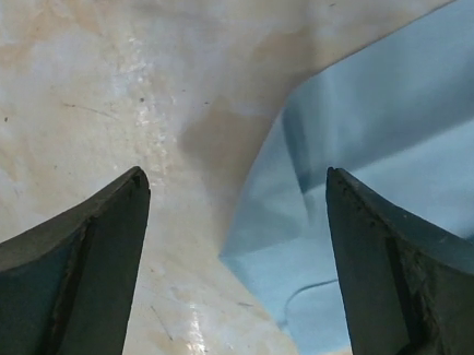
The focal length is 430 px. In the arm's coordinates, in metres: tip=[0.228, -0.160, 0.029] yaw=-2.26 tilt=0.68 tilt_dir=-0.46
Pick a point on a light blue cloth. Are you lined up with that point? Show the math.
Light blue cloth: pixel (451, 116)
Going straight down, the gripper lands at: (246, 165)
Offset right in the image ≈ 0.072 m
Offset up in the image ≈ 0.022 m
Image right, in the arm's axes = (cos(yaw), sin(yaw)) = (cos(-2.26), sin(-2.26)) = (-0.636, -0.772)
Image up, in the arm's axes = (-sin(yaw), cos(yaw)) = (0.772, -0.636)
Move = offset right × image right + offset up × image up = 0.072 × (-0.636, -0.772) + 0.022 × (0.772, -0.636) = (-0.029, -0.070) m
New position = tip + move = (0.228, -0.160) + (-0.029, -0.070) = (0.199, -0.230) m
Length of the move = √((-0.029)² + (-0.070)²) = 0.076 m
Lined up (within 0.02 m)? 0.076 ≥ 0.02, so no
